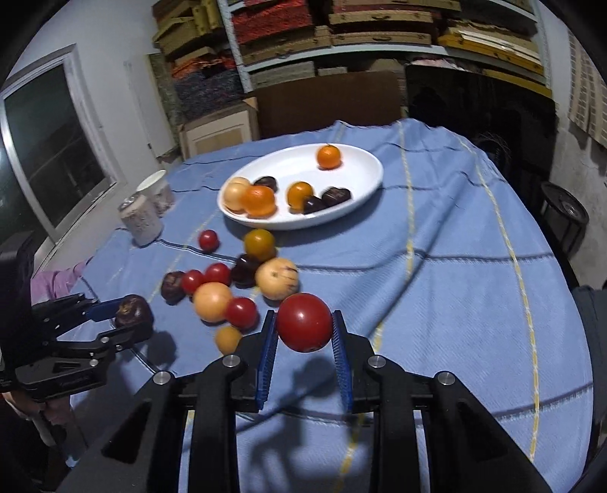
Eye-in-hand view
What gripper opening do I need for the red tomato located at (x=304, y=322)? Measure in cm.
2.7 cm
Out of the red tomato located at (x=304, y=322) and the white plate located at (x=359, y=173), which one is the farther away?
the white plate
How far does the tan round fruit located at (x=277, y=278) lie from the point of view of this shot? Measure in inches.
8.3 in
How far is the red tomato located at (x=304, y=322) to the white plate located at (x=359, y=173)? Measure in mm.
310 mm
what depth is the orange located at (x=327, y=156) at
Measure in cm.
37.1 cm
